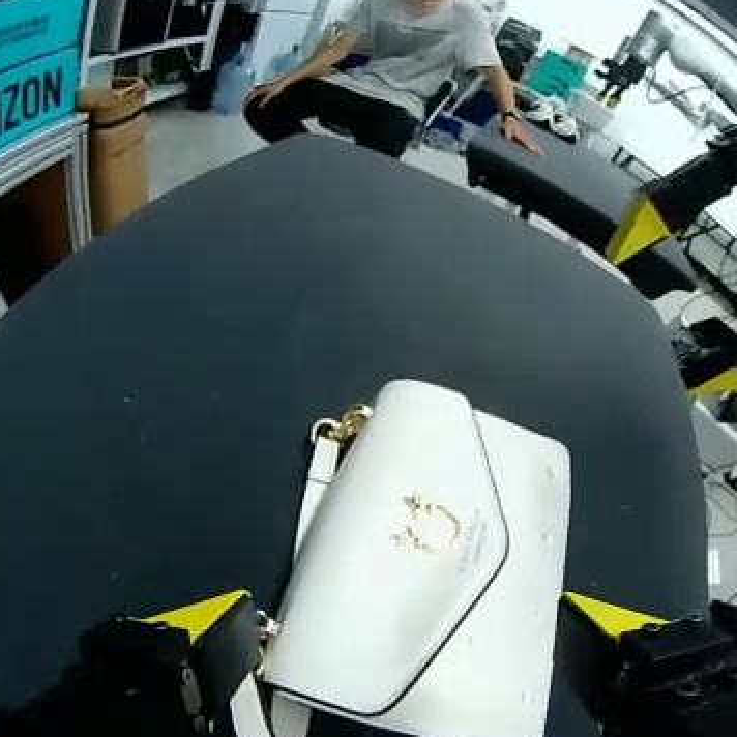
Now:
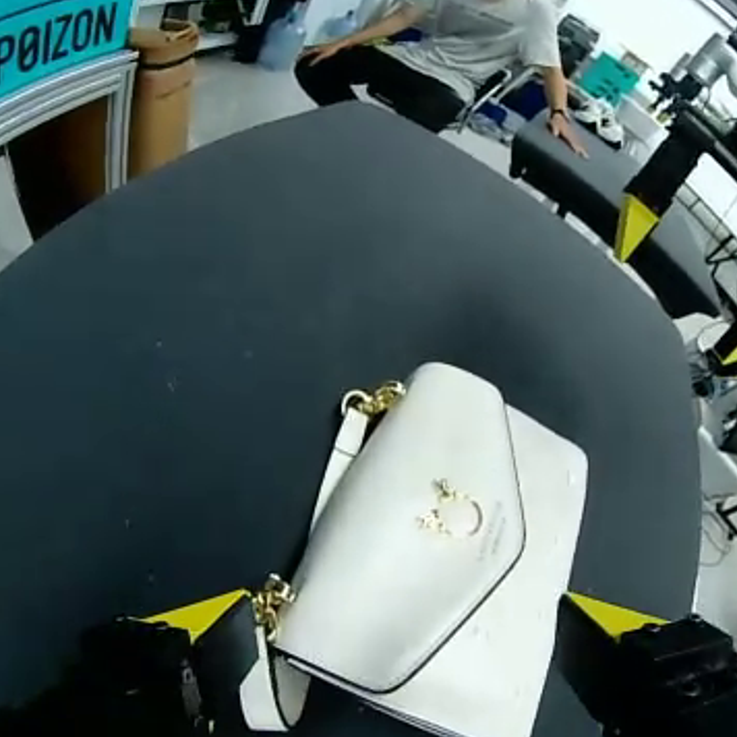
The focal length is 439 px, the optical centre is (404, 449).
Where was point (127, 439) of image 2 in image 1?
[109, 493]
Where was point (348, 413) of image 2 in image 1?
[319, 441]
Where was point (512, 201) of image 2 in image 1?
[473, 212]
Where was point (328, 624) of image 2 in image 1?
[314, 652]
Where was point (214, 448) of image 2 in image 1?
[193, 492]
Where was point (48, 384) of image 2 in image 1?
[31, 448]
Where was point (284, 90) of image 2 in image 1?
[239, 132]
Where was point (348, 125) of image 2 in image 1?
[297, 158]
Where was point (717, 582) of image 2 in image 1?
[736, 551]
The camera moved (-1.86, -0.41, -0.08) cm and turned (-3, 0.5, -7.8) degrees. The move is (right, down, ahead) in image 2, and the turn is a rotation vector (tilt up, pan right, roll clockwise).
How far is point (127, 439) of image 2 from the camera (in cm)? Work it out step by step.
In image 1: (109, 493)
Lens distortion: too large to triangulate
Depth by eye ≈ 21.9 cm
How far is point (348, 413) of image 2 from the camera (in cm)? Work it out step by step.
In image 1: (319, 441)
Lens distortion: small
Corrected for the turn = (319, 441) rotated by (3, -0.5, 7.8) degrees = (318, 406)
Shift in x = 318 - 348 = -30 px
Pixels from centre = 318 - 404 = -86 px
Depth = (focal length × move right - pixels from centre × move ahead) / shift = (439 × (-1.86) - (-86) × (-0.08)) / (-30) = (-816.54 - 6.88) / (-30) = -823.42 / (-30) = 27.4 cm
